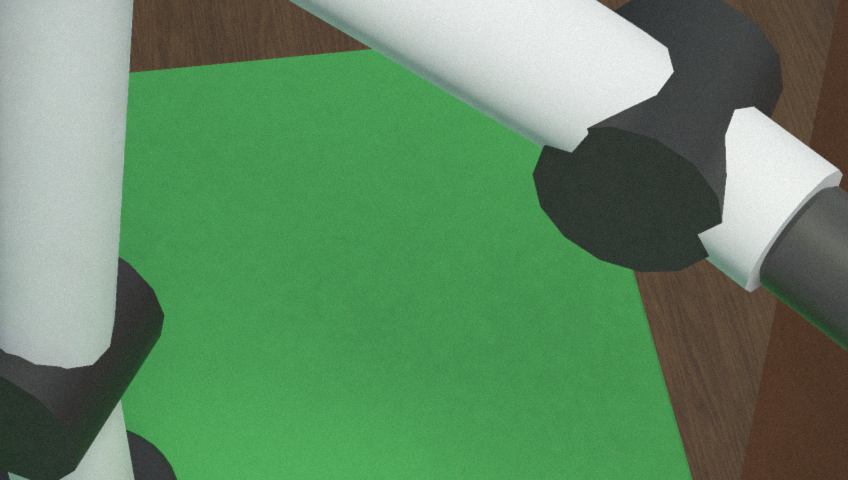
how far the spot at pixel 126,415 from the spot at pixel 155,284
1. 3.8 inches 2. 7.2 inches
1
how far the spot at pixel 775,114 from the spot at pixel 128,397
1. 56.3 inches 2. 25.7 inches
1
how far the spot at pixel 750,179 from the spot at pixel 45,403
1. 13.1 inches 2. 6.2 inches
1
